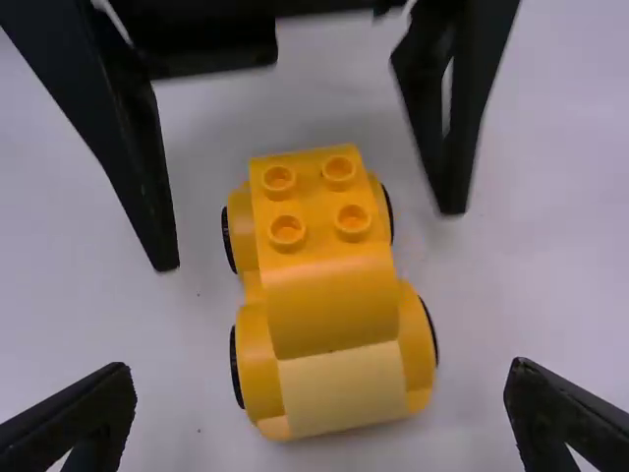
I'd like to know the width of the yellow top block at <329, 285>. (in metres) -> 0.032 m.
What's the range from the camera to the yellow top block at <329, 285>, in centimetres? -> 9.1 cm.
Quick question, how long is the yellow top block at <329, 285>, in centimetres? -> 5.6 cm.
